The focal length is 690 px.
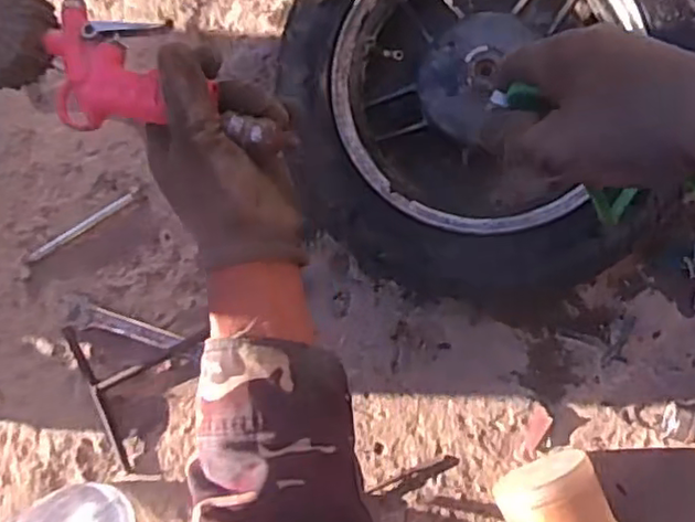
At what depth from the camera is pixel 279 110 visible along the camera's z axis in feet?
1.434

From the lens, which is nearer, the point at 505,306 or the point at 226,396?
the point at 226,396

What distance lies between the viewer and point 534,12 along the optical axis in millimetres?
626

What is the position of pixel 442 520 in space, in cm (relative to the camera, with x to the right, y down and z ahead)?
(8.8, 23.4, 62.1)

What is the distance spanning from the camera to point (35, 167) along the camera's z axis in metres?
0.736

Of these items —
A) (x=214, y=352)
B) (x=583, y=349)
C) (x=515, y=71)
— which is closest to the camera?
(x=515, y=71)

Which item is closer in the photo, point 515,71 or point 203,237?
point 515,71

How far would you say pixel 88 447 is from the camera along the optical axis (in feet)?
2.287

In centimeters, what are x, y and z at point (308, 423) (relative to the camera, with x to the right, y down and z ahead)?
(-2.2, 9.6, 41.0)

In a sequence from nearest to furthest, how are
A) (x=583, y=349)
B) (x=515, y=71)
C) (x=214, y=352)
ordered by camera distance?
(x=515, y=71), (x=214, y=352), (x=583, y=349)

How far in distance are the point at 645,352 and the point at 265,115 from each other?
394 mm

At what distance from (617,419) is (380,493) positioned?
0.730 feet

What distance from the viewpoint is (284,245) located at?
439mm

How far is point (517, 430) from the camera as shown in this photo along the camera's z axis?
2.006ft

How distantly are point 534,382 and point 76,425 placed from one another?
0.445m

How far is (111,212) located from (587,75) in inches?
20.50

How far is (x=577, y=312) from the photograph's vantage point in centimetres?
60.6

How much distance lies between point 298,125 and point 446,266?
179 mm

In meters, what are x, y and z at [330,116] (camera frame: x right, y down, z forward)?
(-0.013, -0.128, 0.610)

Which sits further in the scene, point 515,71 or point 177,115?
point 177,115

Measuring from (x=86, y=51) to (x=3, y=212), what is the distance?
0.350 meters

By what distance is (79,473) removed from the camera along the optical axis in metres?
0.697

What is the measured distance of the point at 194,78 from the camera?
0.414 meters
